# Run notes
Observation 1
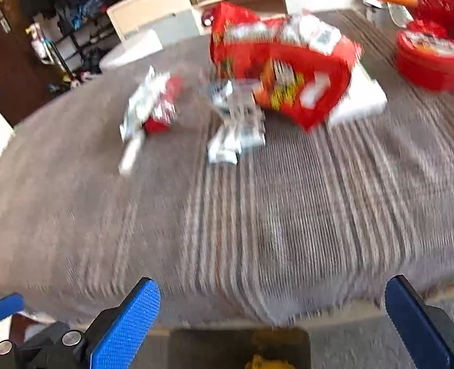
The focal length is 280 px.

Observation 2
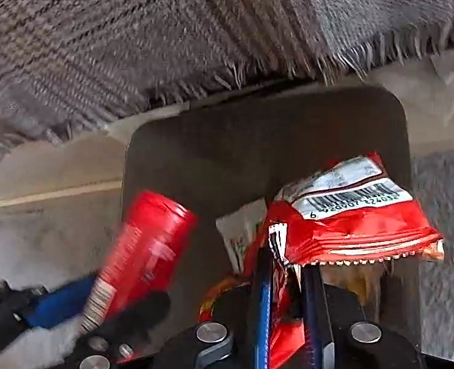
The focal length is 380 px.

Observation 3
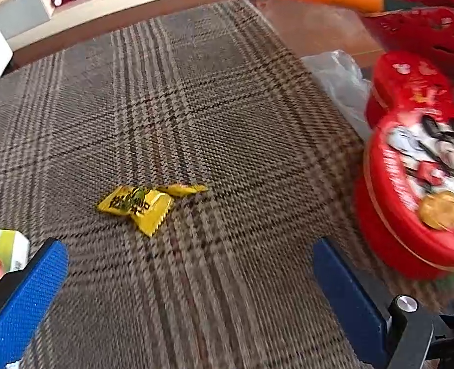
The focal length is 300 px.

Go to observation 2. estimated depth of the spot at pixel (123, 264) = 17.4 centimetres
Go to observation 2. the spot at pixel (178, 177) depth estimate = 25.1 centimetres
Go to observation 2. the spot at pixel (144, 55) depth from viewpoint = 18.6 centimetres
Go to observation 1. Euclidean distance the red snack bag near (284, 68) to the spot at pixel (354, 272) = 19.2 centimetres
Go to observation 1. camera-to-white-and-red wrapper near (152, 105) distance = 32.3 centimetres
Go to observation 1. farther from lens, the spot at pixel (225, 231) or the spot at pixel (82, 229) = the spot at pixel (82, 229)
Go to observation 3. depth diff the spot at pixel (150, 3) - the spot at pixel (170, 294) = 96.4 centimetres
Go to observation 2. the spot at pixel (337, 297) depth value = 9.1 centimetres
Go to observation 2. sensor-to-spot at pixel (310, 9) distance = 14.7 centimetres
